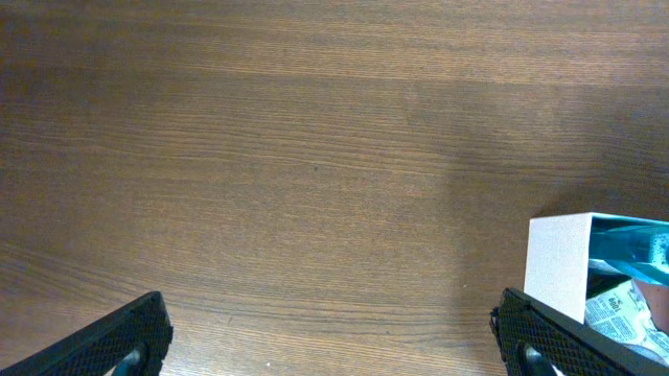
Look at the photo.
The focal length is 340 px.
Is pixel 360,294 more distant from the camera than 79 centimeters? no
Is pixel 223,225 more distant from the camera than 20 centimeters? yes
Is pixel 147,308 more distant from the camera than 5 centimeters? yes
Is pixel 341,110 more distant from the camera than 25 centimeters? yes
